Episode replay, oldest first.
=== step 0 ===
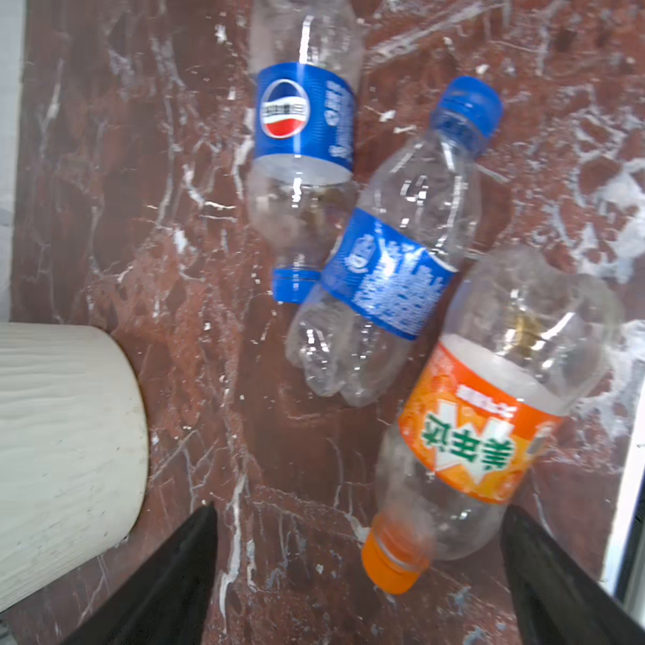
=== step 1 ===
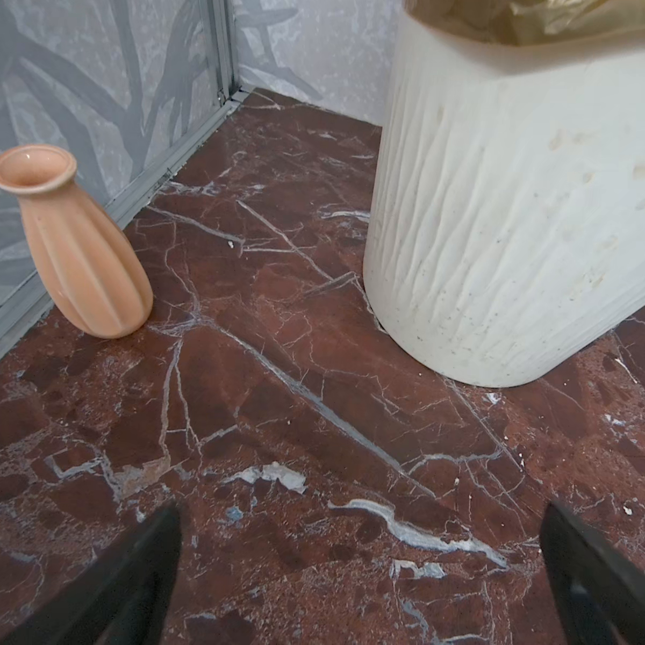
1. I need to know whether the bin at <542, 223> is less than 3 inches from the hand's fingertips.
No.
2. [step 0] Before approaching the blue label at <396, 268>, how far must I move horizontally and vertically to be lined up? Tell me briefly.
Move 0.8 inches to the right and 1.2 inches up.
